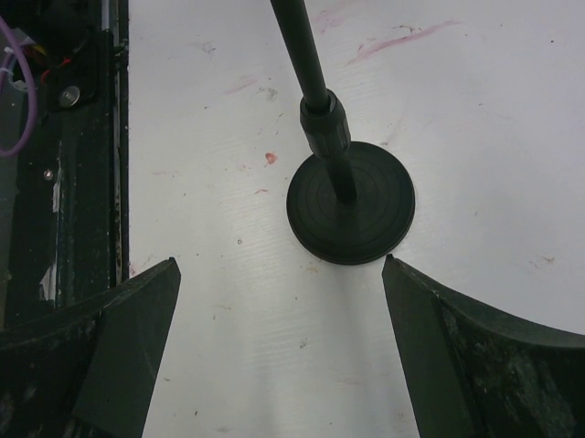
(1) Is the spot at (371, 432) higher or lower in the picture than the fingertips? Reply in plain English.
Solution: In the picture, the spot at (371, 432) appears lower than the fingertips.
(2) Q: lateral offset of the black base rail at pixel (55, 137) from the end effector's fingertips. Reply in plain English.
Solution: The arm's lateral step to align the jaws with the black base rail at pixel (55, 137) is 27.7 cm to the left.
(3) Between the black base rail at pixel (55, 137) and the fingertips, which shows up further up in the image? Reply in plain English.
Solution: In the image, the black base rail at pixel (55, 137) appears further up.
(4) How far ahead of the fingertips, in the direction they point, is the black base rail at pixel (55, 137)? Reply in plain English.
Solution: The black base rail at pixel (55, 137) lies ahead of the gripper tips, along the gripper axis, by 27.0 cm.
